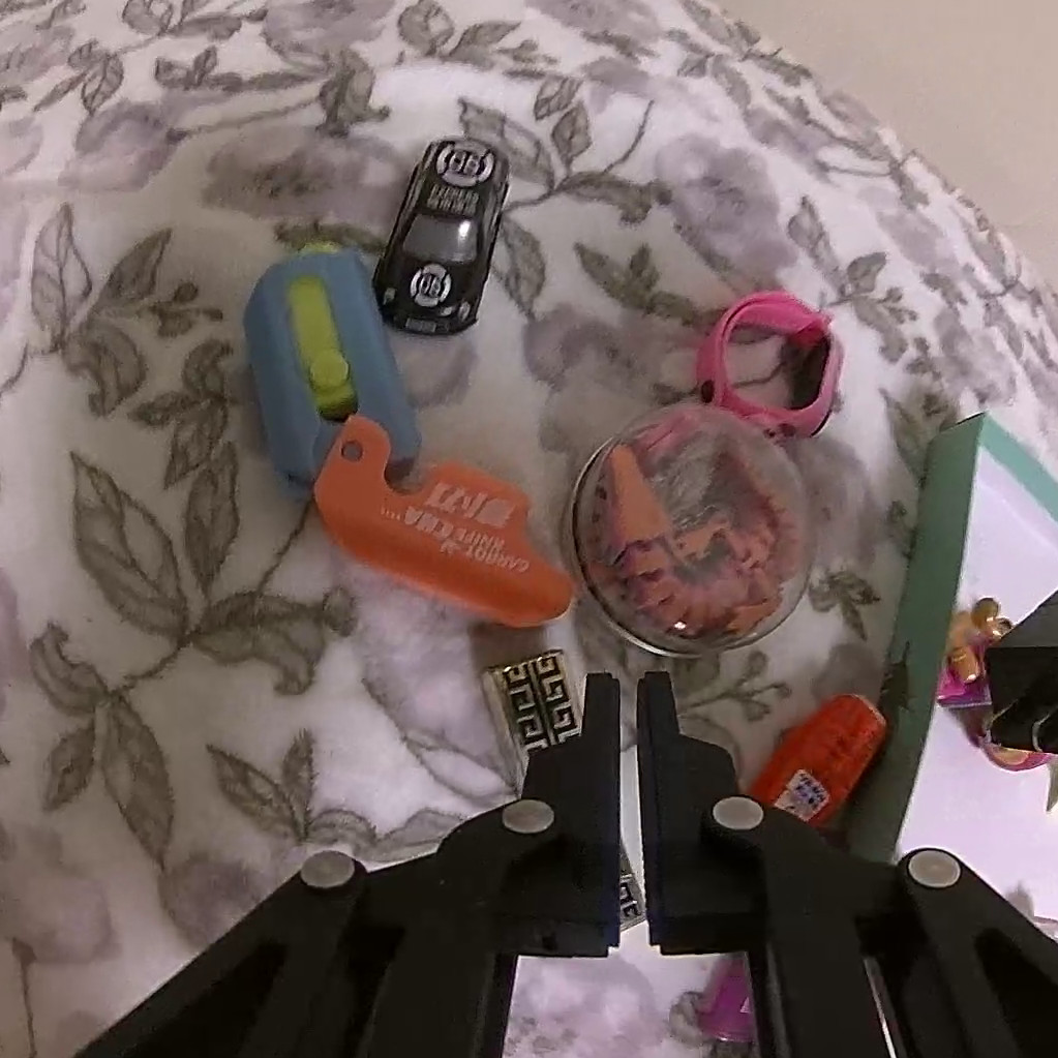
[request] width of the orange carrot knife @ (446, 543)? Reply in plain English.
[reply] I'd put it at 3.3 centimetres.
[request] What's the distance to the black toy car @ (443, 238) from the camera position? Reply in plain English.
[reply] Close to 16.8 centimetres.
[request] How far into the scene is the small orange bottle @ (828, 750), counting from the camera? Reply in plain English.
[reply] About 18.2 centimetres from the camera.
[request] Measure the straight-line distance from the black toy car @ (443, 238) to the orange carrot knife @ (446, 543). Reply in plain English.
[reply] 9.1 centimetres
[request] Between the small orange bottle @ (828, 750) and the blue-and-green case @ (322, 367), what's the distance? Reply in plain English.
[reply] That's roughly 18.4 centimetres.
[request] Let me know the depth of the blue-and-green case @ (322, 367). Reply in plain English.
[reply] The depth is 15.1 centimetres.
